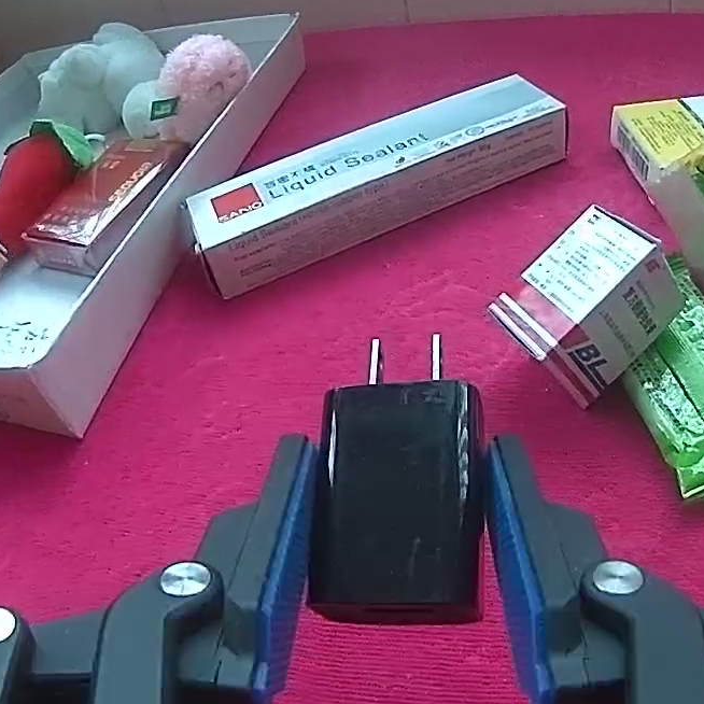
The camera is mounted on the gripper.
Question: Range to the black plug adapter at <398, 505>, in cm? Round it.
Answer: The depth is 11 centimeters.

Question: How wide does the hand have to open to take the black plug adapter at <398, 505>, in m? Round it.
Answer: 0.03 meters or so.

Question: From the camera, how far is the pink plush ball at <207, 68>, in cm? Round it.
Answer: Estimated at 31 centimeters.

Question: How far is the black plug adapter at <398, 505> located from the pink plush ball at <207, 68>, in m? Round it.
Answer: About 0.26 meters apart.

